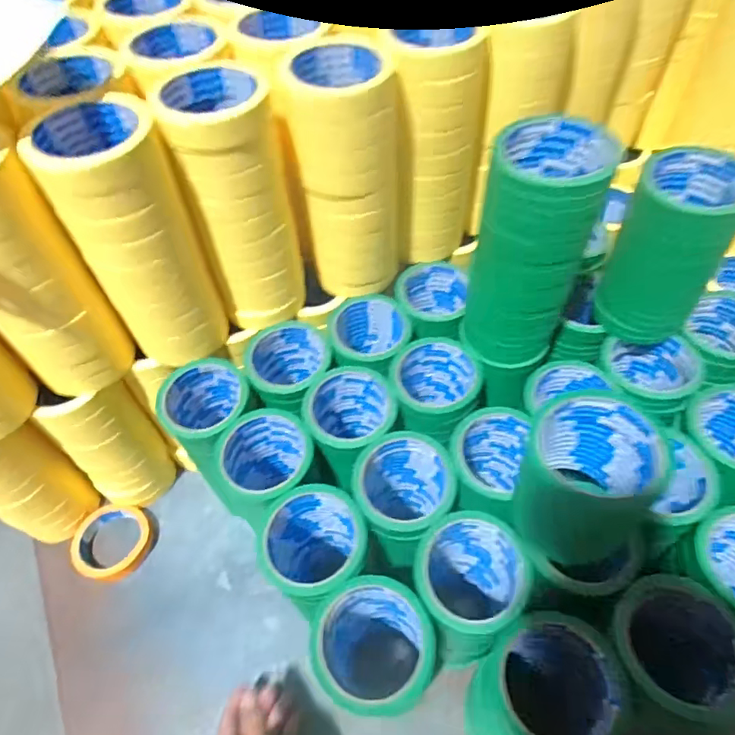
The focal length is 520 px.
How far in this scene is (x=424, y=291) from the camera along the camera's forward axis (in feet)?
2.170

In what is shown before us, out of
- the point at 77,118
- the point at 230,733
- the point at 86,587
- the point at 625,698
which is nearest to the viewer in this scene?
the point at 625,698

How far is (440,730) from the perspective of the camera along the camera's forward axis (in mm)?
579

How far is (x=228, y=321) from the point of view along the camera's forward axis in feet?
1.921

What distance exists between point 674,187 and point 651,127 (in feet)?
0.878

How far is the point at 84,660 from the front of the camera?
0.599 m

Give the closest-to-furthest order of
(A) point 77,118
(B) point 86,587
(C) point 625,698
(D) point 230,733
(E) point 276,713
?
(C) point 625,698, (A) point 77,118, (D) point 230,733, (E) point 276,713, (B) point 86,587

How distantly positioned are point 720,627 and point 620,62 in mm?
572

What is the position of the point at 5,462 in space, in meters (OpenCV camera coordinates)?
(-0.384, 0.101, 0.556)

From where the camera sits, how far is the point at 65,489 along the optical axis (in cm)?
65.3

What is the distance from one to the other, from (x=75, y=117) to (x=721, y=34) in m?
0.684

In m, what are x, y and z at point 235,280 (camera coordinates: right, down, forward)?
(-0.134, -0.089, 0.534)

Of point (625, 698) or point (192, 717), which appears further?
point (192, 717)

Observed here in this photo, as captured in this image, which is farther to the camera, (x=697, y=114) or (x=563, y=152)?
(x=697, y=114)

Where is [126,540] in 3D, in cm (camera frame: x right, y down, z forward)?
(-32.7, 23.4, 71.0)

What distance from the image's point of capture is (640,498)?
1.195ft

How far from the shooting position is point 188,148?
42.1cm

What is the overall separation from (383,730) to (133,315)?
1.709 ft

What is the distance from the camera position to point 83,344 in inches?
19.54

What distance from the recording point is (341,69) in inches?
18.59

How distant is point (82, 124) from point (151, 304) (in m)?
0.159

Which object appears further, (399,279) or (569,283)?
(399,279)

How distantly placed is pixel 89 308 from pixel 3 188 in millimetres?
123
